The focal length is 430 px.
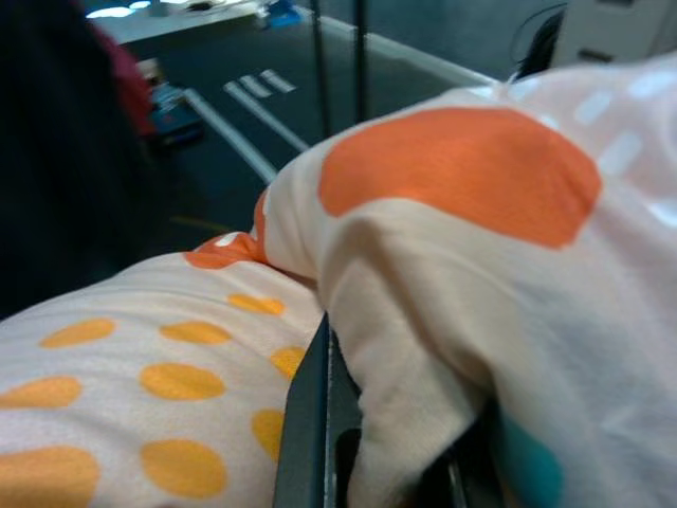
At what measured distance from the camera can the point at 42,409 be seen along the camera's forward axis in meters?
0.074

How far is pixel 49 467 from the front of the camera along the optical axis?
66 mm

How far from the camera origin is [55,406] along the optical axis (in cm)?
7.4

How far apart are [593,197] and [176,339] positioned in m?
0.092

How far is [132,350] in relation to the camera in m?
0.091

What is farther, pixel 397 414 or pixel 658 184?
pixel 658 184

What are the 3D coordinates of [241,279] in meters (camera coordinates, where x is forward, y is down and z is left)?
(0.138, 0.008, 0.031)

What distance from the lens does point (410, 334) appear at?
6.5cm

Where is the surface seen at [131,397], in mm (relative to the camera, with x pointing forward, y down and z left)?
(78, 26, 38)

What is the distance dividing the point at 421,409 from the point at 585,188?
0.176 ft

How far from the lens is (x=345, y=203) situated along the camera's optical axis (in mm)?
83

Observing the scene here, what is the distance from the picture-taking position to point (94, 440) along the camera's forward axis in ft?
0.230

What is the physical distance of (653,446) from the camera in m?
0.064

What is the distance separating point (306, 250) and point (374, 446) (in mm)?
73

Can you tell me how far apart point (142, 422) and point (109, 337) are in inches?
1.12

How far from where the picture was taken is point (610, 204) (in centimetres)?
8.1

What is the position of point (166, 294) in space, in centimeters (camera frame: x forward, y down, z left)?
(11.8, 1.1, 4.7)

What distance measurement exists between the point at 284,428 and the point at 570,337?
0.149ft

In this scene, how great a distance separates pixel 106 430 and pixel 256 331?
46 mm
